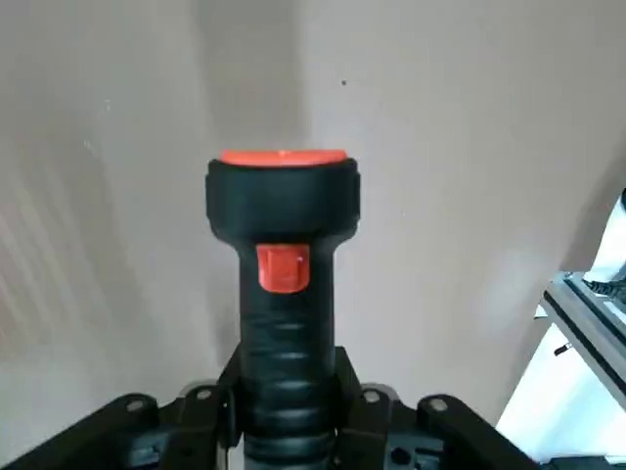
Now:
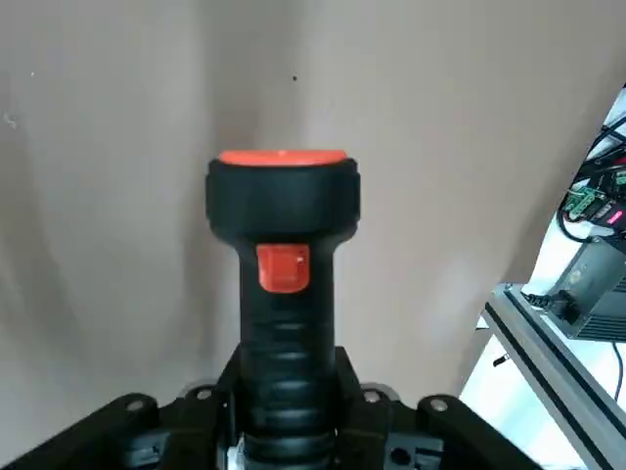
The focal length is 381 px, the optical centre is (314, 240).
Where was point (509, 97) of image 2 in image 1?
[565, 82]
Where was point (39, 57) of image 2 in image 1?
[116, 86]
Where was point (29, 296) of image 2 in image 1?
[112, 297]
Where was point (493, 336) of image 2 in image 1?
[553, 325]
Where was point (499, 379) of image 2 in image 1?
[560, 368]
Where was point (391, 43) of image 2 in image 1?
[440, 40]
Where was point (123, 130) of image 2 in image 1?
[188, 145]
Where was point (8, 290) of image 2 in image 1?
[95, 293]
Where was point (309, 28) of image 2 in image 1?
[358, 34]
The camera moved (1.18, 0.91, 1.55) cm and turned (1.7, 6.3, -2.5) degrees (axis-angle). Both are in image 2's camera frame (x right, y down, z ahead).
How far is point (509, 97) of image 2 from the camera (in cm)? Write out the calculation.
In image 1: (565, 82)
Lens distortion: small
Without the rotation = (565, 82) rotated by (-1.7, -6.3, 2.5) degrees = (512, 114)
Disparity in y = 114 - 97 = 17 px
Pixels from centre = 114 - 240 = -126 px
Depth = (focal length * move down - pixels from centre * move ahead) / disparity = (381 * 0.91 - (-126) * 1.55) / 17 = (346.71 - (-195.3)) / 17 = 542.01 / 17 = 31.9 cm
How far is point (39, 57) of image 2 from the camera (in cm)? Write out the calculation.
In image 1: (116, 86)
Lens distortion: small
Without the rotation = (116, 86) rotated by (-1.7, -6.3, 2.5) degrees = (70, 80)
Disparity in x = 70 - 39 = 31 px
Pixels from centre = 70 - 314 = -244 px
Depth = (focal length * move right - pixels from centre * move ahead) / disparity = (381 * 1.18 - (-244) * 1.55) / 31 = (449.58 - (-378.2)) / 31 = 827.78 / 31 = 26.7 cm
